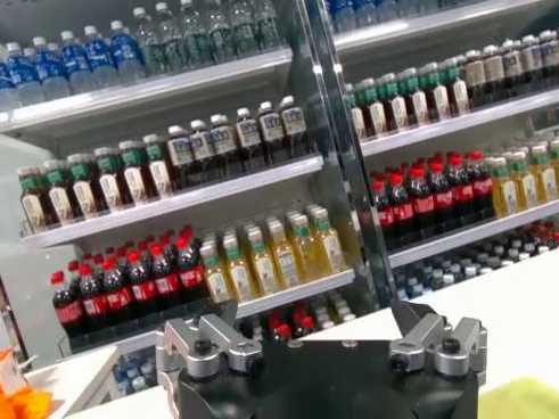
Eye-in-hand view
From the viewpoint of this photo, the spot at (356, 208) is 43 inches away.
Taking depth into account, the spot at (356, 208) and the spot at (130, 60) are 31 inches apart.
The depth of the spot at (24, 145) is 49 inches.
